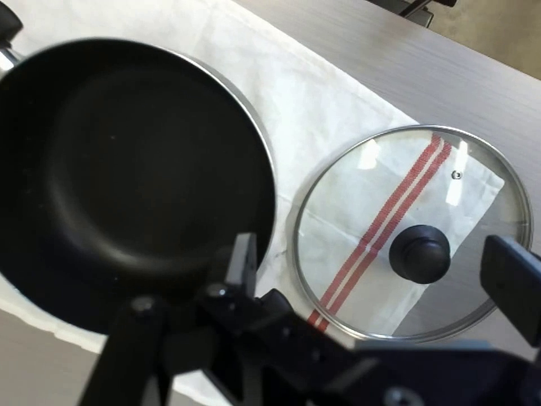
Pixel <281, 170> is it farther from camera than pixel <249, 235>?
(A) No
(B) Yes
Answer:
B
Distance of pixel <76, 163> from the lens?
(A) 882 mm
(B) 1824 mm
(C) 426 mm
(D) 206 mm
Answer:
C
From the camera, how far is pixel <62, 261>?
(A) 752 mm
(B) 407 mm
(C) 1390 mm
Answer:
B
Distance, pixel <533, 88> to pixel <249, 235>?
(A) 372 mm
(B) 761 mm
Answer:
A
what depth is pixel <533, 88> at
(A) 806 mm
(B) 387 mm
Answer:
B
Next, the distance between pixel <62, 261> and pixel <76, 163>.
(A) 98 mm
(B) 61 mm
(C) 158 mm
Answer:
A
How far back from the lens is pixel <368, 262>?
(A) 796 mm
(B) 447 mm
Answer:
B
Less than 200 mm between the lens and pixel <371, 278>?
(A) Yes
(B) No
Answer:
B
